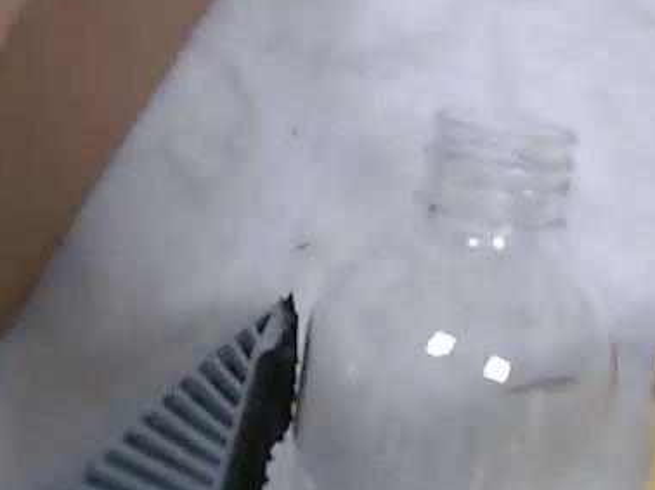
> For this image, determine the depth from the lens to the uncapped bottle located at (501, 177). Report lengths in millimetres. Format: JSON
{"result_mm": 121}
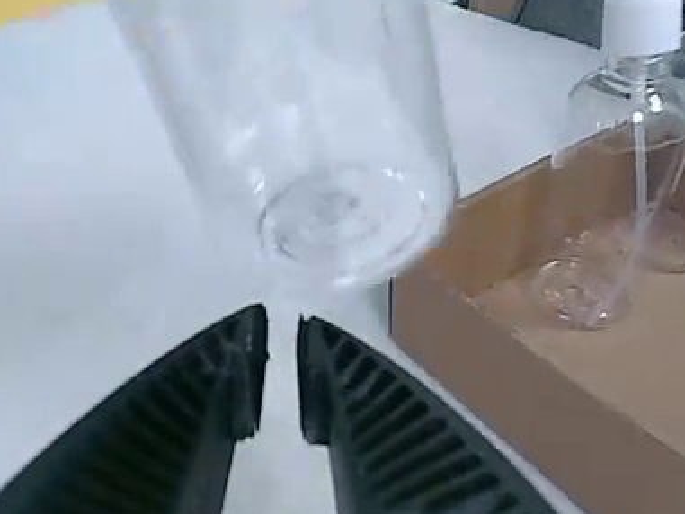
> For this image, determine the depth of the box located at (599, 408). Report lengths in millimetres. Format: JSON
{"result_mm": 224}
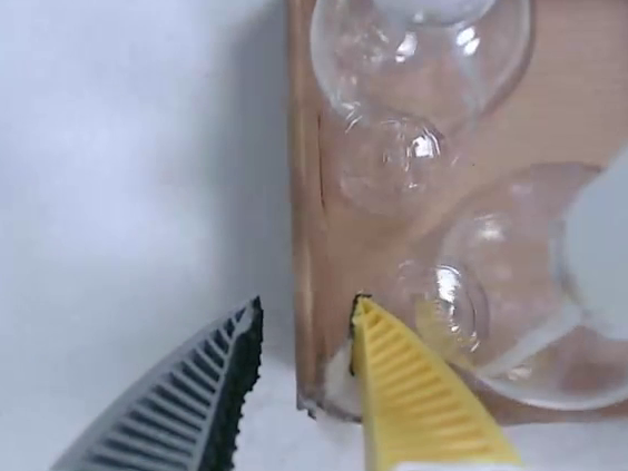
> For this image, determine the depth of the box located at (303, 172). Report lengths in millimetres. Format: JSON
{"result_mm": 142}
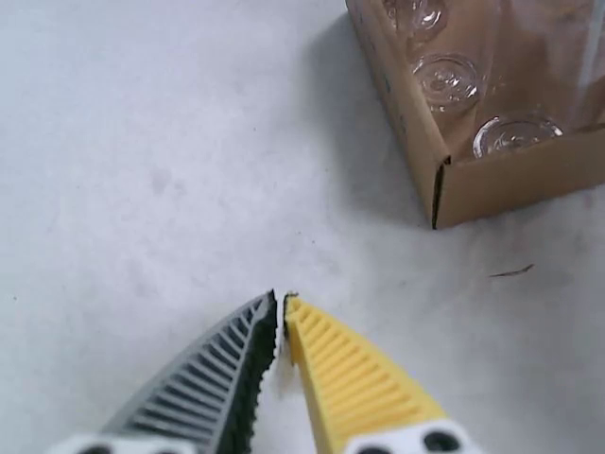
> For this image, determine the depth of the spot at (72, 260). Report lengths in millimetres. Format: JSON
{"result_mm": 211}
